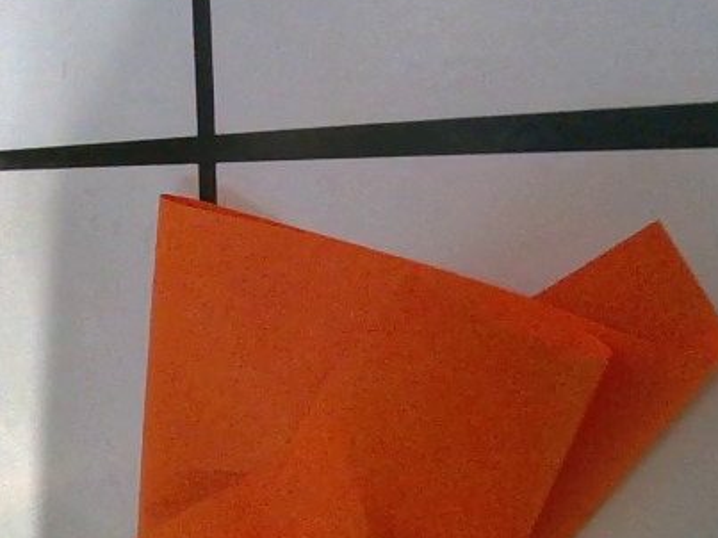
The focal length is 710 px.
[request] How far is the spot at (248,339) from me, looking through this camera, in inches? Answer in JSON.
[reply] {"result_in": 3.9}
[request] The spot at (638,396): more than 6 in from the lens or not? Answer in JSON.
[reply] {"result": false}
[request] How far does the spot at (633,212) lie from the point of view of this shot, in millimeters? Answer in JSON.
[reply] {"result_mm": 68}
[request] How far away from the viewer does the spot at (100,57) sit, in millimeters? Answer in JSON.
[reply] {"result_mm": 118}
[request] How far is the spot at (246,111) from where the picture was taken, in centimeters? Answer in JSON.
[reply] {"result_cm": 9.9}
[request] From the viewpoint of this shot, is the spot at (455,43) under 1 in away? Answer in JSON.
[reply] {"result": false}
